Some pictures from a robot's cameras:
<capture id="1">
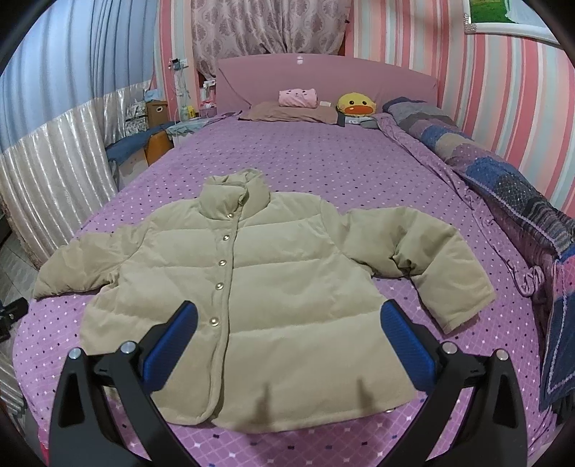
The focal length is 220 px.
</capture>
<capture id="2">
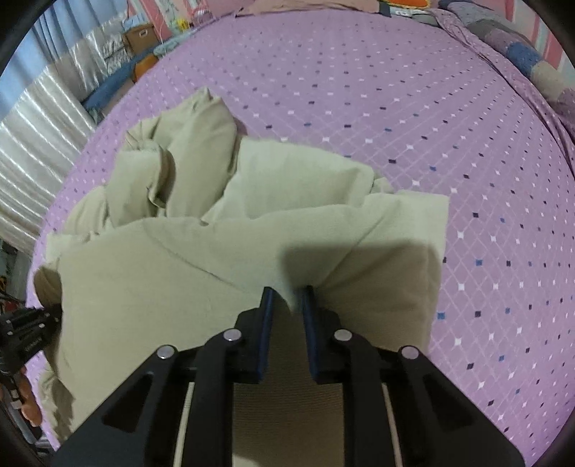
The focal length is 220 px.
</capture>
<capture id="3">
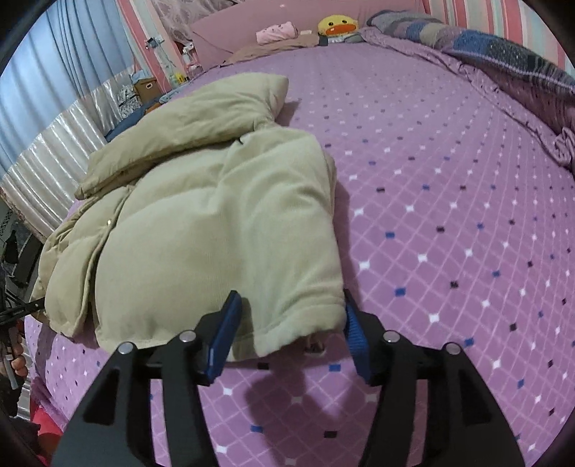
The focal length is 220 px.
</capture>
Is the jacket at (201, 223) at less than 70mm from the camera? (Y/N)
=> N
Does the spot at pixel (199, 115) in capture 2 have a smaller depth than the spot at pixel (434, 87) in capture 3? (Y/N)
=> Y
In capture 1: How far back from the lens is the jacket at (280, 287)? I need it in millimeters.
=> Approx. 350mm
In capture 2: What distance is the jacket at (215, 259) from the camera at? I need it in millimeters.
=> Approx. 123mm
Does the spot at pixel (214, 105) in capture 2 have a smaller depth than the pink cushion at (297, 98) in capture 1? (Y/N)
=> Y
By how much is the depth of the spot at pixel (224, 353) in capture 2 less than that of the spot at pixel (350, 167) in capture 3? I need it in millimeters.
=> 163mm
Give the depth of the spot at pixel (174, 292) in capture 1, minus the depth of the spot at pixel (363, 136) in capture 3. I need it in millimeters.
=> 72mm
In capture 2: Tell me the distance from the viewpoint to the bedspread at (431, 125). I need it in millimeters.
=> Approx. 225mm
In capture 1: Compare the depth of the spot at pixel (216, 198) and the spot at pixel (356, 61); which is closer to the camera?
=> The spot at pixel (216, 198)
